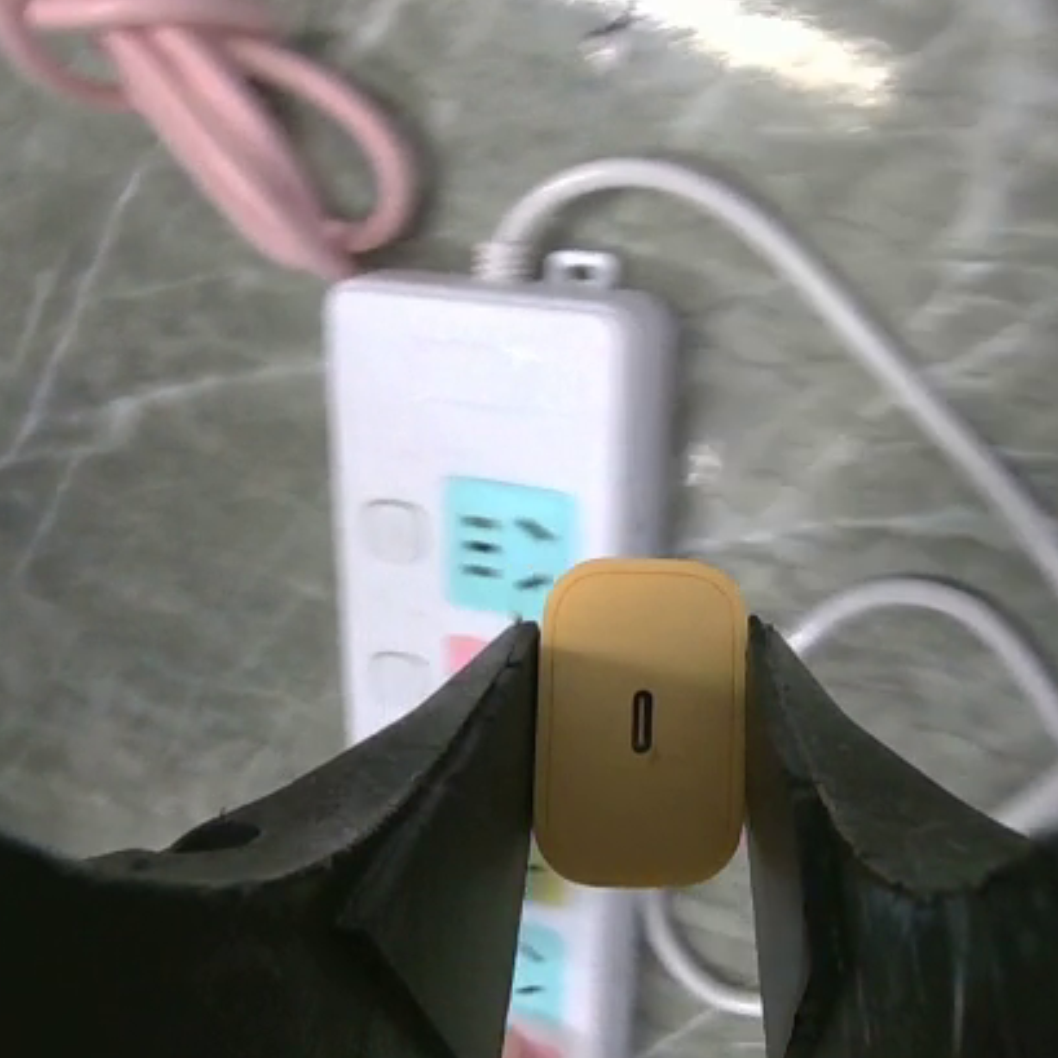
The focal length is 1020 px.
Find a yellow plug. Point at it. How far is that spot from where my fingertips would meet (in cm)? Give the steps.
Where the fingertips would meet: pixel (639, 649), depth ≈ 14.9 cm
Yellow plug: pixel (642, 694), depth ≈ 13.4 cm
Forward = object depth − fingertip depth = 13.4 − 14.9 = -1.5 cm
Right of the fingertips ≈ 0.1 cm
Down from the fingertips ≈ 0.4 cm
Distance = √(forward² + right² + down²) = √((-1.5)² + 0.1² + 0.4²) = 1.6 cm
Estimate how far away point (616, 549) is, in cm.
23.8
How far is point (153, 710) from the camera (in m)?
0.340
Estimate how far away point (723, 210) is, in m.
0.229
